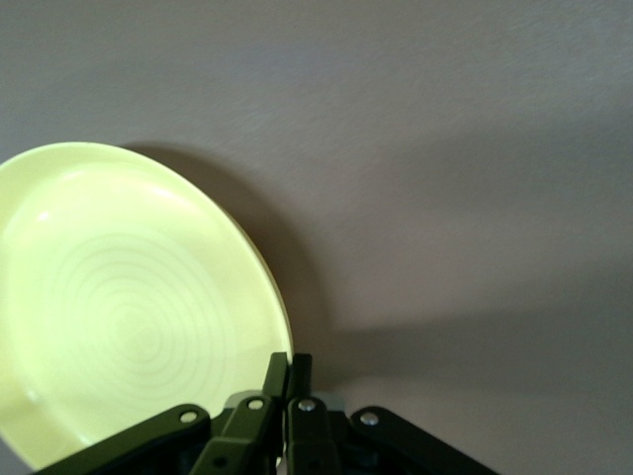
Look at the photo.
[INFO] depth offset pixel column 132, row 178 relative to pixel column 447, row 41: 0.028 m
[INFO] depth at pixel column 423, row 113: 0.145 m
[INFO] depth at pixel column 463, row 303: 0.158 m
[INFO] pixel column 536, row 96 depth value: 0.136 m
[INFO] pixel column 193, row 298 depth from viewpoint: 0.176 m
[INFO] point-to-point distance pixel column 447, row 41–pixel column 132, row 178: 0.139 m
[INFO] measured depth of pixel column 315, row 183: 0.159 m
